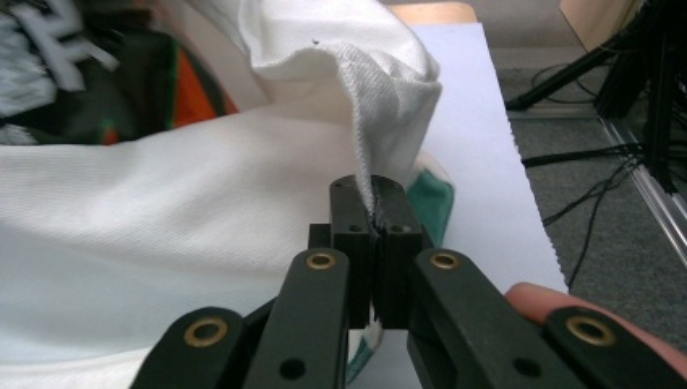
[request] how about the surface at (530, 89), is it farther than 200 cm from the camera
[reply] No
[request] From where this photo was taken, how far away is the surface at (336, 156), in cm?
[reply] The distance from the camera to the surface at (336, 156) is 15.5 cm.
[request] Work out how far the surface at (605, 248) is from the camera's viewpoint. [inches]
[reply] The range from the camera to the surface at (605, 248) is 37.9 in.
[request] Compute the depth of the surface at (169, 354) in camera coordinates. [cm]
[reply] The camera sees the surface at (169, 354) at a depth of 5.4 cm.
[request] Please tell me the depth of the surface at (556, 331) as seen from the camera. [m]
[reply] The estimated depth of the surface at (556, 331) from the camera is 0.057 m.
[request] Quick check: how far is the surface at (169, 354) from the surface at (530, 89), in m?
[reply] Measured point to point, the surface at (169, 354) and the surface at (530, 89) are 1.481 m apart.
